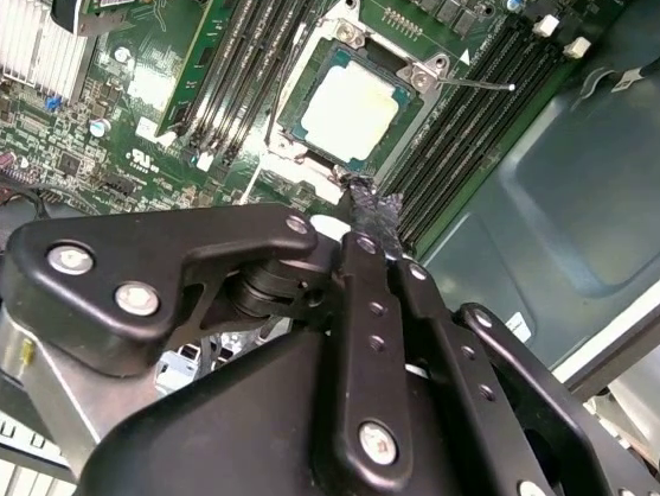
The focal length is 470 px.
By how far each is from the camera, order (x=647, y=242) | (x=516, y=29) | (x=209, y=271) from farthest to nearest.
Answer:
(x=516, y=29), (x=647, y=242), (x=209, y=271)

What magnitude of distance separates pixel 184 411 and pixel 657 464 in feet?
1.174

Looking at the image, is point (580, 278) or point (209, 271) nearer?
point (209, 271)

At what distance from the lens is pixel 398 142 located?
26.9 cm

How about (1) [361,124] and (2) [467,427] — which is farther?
(1) [361,124]

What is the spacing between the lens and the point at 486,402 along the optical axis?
0.082 m

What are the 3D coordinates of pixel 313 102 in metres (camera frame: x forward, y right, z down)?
(0.252, -0.009, -0.078)

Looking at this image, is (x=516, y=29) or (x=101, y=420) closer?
(x=101, y=420)

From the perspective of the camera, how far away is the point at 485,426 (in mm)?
75

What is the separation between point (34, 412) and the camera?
0.076m

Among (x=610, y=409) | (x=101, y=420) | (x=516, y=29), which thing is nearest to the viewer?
(x=101, y=420)

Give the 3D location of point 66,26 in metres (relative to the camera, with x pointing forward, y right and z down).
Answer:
(0.181, -0.103, -0.087)

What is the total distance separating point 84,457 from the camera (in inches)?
2.53

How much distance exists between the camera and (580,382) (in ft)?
0.519

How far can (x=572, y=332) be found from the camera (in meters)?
0.168

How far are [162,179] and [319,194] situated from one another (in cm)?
9.7

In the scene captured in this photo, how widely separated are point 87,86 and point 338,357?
25.2 cm

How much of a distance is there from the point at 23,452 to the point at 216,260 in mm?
298

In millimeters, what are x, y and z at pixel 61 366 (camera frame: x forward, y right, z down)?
(67, -39, 17)

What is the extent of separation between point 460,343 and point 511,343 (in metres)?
0.023

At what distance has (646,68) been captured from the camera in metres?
0.202

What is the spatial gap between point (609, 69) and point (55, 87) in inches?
11.26

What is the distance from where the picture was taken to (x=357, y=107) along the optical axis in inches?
9.94
